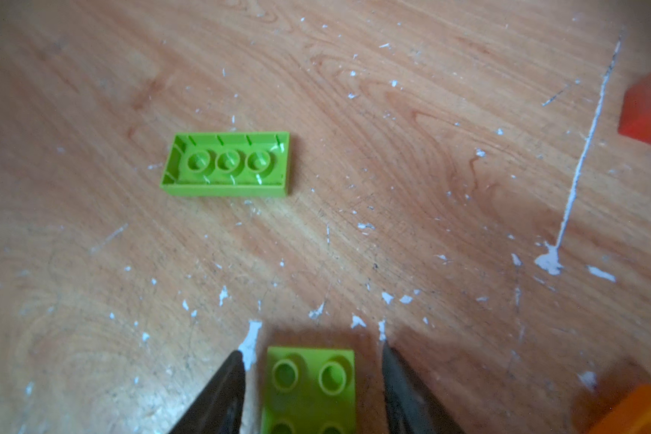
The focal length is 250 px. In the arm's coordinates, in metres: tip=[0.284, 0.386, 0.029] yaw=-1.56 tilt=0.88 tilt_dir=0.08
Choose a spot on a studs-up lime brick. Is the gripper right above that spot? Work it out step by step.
Studs-up lime brick: pixel (307, 397)
Spot straight below the gripper: (315, 362)
Offset right in the picture ≈ -0.002 m
Offset up in the picture ≈ -0.009 m
Picture right, in the arm's axes = (cos(yaw), sin(yaw)) = (cos(-1.56), sin(-1.56)) = (0.011, -1.000)
Picture up, in the arm's axes = (-sin(yaw), cos(yaw)) = (1.000, 0.011)
Move = offset right * picture right + offset up * picture up = -0.002 * (0.011, -1.000) + (-0.009) * (1.000, 0.011) = (-0.009, 0.002) m
Goal = tip + move = (0.284, 0.386) + (-0.009, 0.002) = (0.275, 0.388) m
Length of the move = sqrt((-0.009)^2 + 0.002^2) = 0.009 m
Lined up (within 0.02 m)? 0.009 < 0.02, so yes
